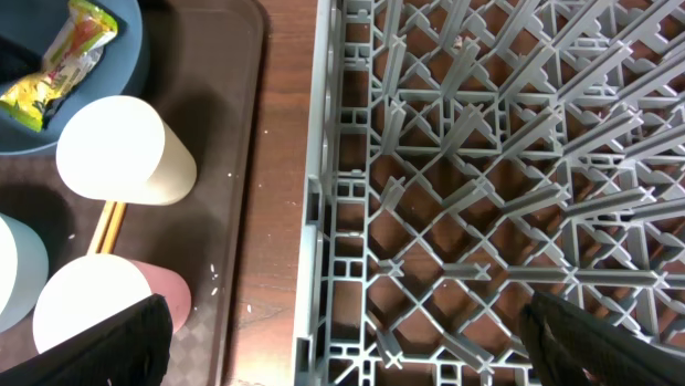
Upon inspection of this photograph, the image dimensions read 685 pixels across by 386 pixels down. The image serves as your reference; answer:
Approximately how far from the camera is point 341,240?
0.308m

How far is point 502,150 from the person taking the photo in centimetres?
31.4

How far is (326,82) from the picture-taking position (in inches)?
9.83

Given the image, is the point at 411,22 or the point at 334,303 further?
the point at 411,22

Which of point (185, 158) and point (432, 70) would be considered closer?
point (185, 158)

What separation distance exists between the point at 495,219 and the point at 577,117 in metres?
0.124

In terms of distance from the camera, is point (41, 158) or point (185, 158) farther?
point (41, 158)

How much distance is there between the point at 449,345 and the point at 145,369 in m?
0.235

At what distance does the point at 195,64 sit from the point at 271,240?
19.3 cm

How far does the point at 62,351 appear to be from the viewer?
6.5 centimetres

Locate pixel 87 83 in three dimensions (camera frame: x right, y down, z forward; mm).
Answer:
(-251, -108, 349)

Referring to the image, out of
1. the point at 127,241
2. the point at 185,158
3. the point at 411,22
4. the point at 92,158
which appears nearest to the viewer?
the point at 92,158

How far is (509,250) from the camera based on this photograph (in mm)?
309

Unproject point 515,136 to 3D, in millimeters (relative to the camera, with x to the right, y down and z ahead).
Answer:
(140, -46, 289)

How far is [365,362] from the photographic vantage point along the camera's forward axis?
0.935 feet

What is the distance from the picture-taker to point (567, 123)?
0.327 meters

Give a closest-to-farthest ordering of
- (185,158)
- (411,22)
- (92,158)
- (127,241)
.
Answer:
1. (92,158)
2. (185,158)
3. (127,241)
4. (411,22)

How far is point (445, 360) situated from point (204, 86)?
0.326 metres

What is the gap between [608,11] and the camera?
34.1 cm

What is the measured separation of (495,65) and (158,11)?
0.346 meters

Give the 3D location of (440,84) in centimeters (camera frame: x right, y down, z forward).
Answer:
(9.3, -10.3, 34.1)

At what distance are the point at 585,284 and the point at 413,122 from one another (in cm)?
19.1

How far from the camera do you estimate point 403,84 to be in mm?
337
